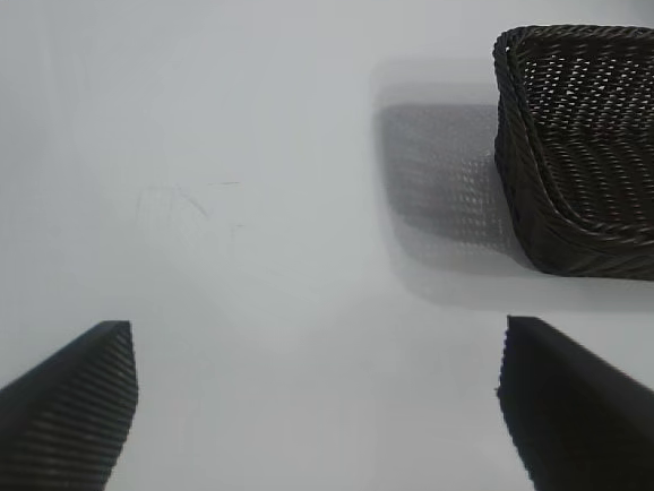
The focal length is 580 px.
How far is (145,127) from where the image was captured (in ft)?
1.607

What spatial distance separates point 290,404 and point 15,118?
0.337 meters

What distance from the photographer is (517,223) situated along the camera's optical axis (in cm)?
43.7

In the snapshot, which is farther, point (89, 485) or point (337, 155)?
point (337, 155)

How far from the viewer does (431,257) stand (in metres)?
0.431

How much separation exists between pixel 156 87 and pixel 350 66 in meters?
0.182

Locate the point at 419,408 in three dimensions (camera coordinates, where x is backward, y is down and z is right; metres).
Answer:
(-0.363, 0.100, 0.056)

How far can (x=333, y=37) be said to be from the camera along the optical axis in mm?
584

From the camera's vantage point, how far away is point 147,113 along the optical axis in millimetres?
500

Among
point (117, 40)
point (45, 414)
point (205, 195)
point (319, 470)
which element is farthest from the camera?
point (117, 40)

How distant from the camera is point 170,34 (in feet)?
1.865

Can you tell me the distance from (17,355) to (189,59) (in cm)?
31.2

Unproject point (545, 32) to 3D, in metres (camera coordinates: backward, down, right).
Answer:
(-0.431, -0.158, 0.162)

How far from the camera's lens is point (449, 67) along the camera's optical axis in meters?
0.569

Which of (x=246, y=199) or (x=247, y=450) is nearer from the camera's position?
(x=247, y=450)

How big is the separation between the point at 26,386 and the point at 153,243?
0.342 m

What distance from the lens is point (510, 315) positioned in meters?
0.403

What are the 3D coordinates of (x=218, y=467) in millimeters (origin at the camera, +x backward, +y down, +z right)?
(-334, 124, -60)

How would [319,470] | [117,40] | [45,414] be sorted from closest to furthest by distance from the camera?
[45,414] < [319,470] < [117,40]

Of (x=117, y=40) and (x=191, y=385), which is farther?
(x=117, y=40)

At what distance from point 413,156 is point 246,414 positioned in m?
0.256

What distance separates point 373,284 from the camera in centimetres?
41.4

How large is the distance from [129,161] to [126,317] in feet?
0.470
